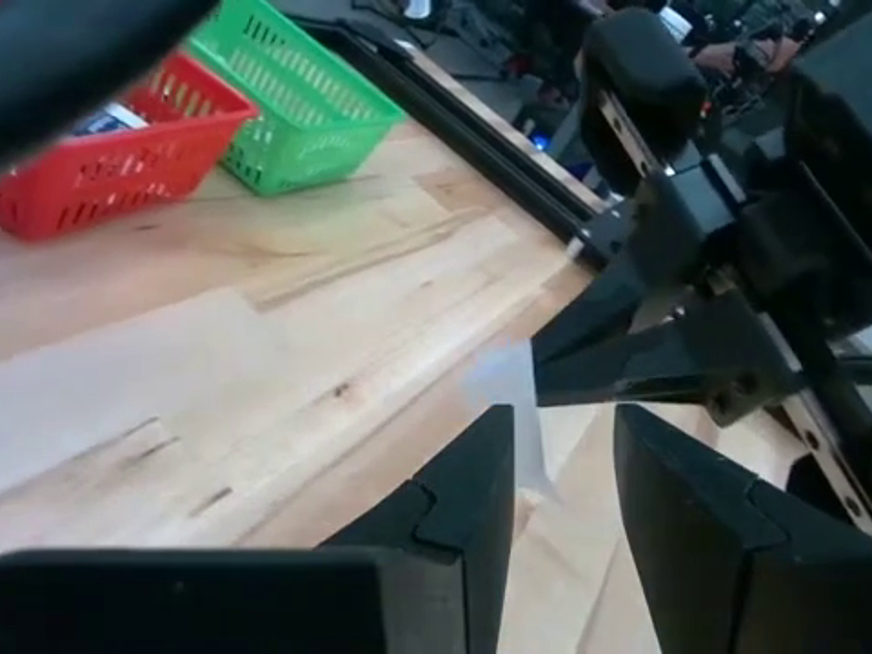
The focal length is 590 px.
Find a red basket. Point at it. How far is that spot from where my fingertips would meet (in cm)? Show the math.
Where the fingertips would meet: at (569, 435), depth ≈ 11.0 cm
Red basket: at (104, 173), depth ≈ 22.8 cm
Ahead = object depth - fingertip depth = 22.8 - 11.0 = 11.8 cm
Right of the fingertips ≈ -17.0 cm
Down from the fingertips ≈ -8.1 cm
Total distance = √(ahead² + right² + down²) = √(11.8² + (-17.0)² + (-8.1)²) = 22.2 cm
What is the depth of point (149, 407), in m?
0.210
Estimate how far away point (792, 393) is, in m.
0.155
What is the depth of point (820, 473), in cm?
18.8
